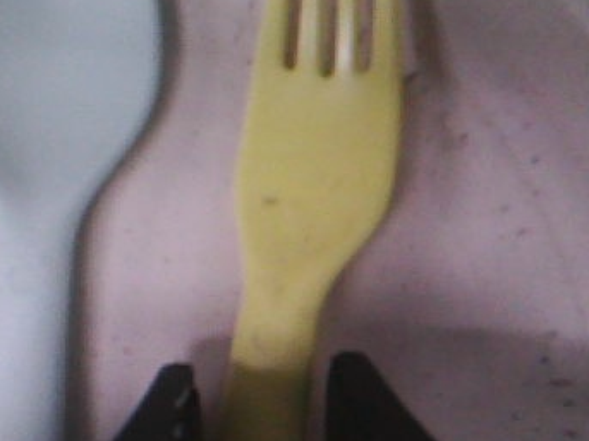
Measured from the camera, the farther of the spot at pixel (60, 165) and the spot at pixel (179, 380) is the spot at pixel (60, 165).
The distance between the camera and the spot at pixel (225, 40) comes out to 13.5 cm.
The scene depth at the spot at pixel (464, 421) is 13.3 cm.
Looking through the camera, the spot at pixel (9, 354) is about 12.4 cm away.
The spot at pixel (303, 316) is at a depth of 12.3 cm.
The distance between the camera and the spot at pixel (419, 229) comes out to 13.5 cm.
